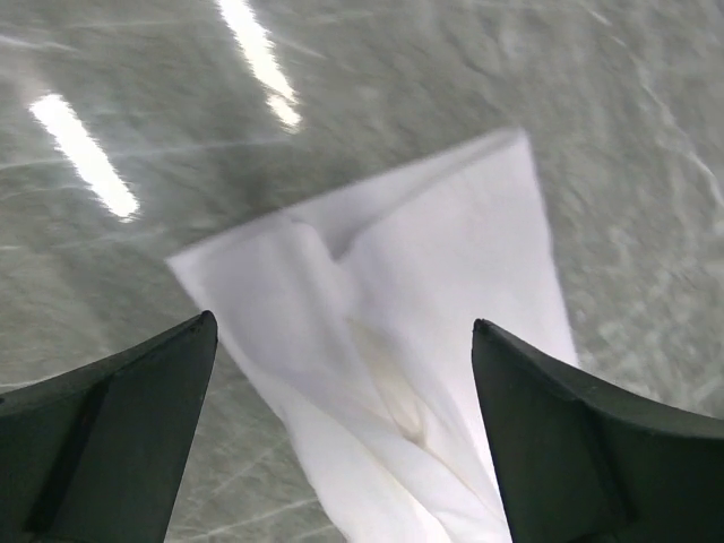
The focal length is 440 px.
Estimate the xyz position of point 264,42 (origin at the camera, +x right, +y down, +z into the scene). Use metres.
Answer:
(-0.043, -0.103, 0.194)

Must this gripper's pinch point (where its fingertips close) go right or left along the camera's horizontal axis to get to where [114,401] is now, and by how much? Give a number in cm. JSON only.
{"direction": "left", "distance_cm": 4.4}

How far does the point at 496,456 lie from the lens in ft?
0.399

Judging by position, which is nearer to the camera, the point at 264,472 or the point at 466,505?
the point at 264,472

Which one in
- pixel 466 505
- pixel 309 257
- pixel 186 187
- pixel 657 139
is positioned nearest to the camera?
pixel 186 187

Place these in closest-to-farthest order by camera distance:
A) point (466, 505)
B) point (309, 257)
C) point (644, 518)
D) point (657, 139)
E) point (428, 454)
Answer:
point (644, 518) → point (309, 257) → point (657, 139) → point (428, 454) → point (466, 505)

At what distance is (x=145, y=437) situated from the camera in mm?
102

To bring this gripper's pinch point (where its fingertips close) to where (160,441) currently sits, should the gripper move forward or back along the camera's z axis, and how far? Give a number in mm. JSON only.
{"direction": "back", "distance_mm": 40}

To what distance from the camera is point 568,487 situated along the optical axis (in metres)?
0.079

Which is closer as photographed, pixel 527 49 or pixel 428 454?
pixel 527 49

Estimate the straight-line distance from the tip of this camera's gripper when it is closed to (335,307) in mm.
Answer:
99

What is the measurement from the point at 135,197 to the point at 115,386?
0.137m

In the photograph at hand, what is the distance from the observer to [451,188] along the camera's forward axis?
0.241 metres

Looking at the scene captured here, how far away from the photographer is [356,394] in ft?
0.893

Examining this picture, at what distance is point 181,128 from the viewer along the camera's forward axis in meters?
0.197

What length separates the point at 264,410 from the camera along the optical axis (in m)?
0.259

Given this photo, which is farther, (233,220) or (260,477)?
(260,477)

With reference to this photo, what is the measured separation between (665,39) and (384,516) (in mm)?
346

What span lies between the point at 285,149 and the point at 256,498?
0.707 ft

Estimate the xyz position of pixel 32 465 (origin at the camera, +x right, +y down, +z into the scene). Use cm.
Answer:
(-5.1, 3.0, 6.8)

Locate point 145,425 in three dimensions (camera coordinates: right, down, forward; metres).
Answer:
(-0.050, 0.035, 0.102)

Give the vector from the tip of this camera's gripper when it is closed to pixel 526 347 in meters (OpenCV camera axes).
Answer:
(0.049, 0.001, -0.035)

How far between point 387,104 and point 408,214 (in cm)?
5.7

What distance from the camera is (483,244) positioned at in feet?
0.848

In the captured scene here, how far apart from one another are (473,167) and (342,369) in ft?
0.450

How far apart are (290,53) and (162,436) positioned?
0.167m

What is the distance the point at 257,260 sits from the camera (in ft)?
0.746
